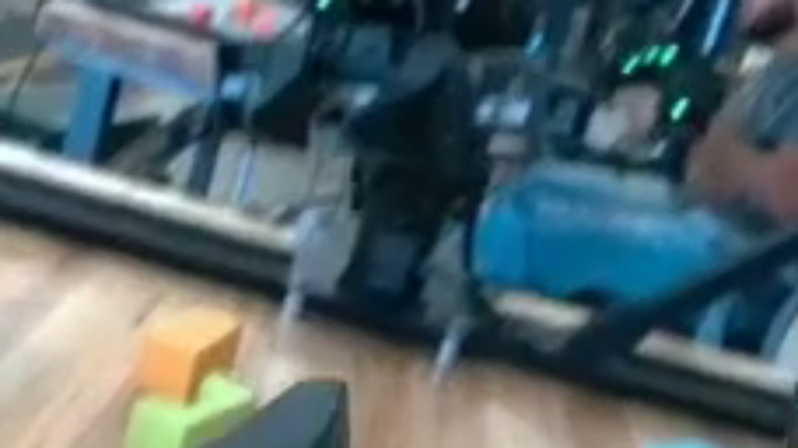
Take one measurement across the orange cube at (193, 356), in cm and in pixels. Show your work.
Physical span ≈ 5.1 cm
Edge pixels: (140, 346), (233, 364)
Apparent span = √((233 - 140)² + (364 - 346)²) = 95 px
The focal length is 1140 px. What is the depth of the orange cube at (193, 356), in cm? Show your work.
Distance from the camera = focal length · physical span / apparent span = 1140 · 5.1 / 95 = 61.2 cm
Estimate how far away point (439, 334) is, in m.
0.76
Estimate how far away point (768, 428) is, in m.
0.79
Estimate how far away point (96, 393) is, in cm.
55.8
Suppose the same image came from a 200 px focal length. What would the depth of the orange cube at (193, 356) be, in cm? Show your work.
Distance from the camera = focal length · physical span / apparent span = 200 · 5.1 / 95 = 10.7 cm
